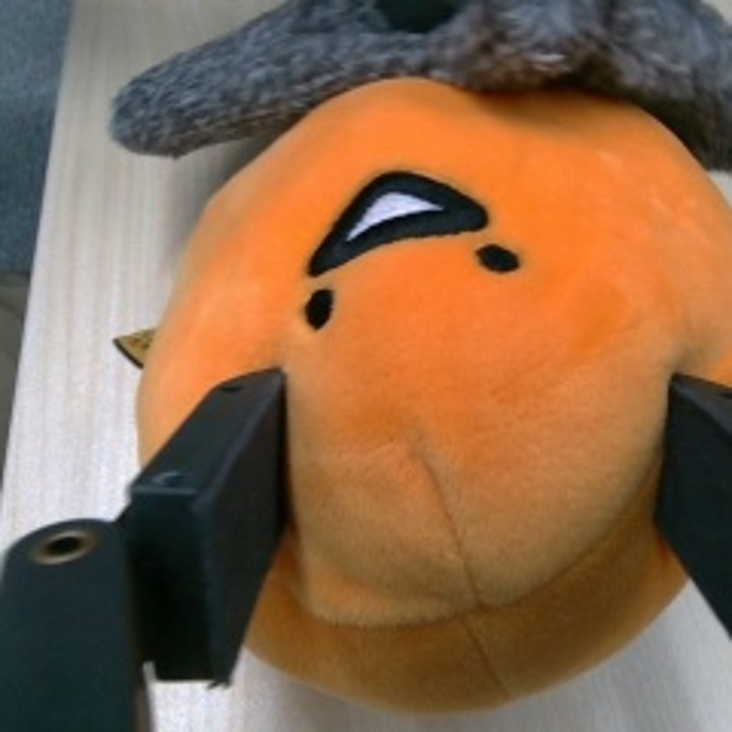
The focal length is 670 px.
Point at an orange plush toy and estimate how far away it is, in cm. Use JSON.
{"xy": [471, 254], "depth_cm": 9.0}
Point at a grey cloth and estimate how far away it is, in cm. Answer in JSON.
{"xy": [651, 53], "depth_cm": 11.0}
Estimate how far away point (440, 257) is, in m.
0.09
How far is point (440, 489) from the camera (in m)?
0.08
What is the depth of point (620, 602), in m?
0.09
